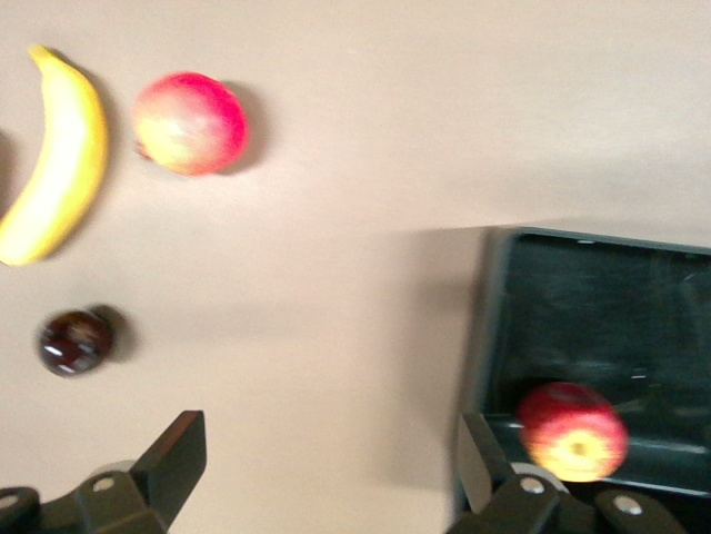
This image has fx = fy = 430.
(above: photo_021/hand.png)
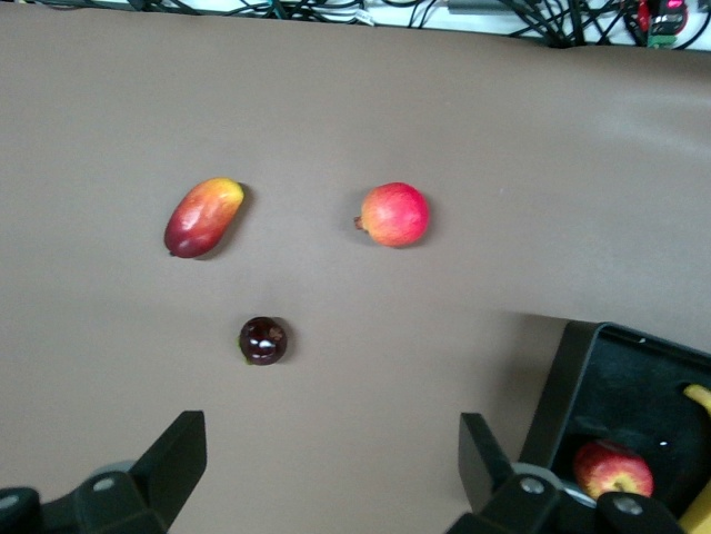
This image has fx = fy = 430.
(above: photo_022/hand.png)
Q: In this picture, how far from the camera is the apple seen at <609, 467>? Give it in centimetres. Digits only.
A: 46.3
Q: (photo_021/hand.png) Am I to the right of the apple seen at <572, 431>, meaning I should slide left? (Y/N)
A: N
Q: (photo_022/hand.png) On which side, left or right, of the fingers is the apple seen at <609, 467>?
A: right
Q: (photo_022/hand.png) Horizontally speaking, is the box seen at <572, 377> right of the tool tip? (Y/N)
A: Y
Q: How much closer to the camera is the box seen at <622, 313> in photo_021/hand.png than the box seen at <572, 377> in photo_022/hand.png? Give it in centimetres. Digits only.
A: 8.3
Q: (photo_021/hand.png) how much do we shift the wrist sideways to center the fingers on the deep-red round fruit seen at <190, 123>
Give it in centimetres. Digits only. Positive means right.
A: -10.8
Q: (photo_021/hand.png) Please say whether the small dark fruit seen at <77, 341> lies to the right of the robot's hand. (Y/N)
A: N
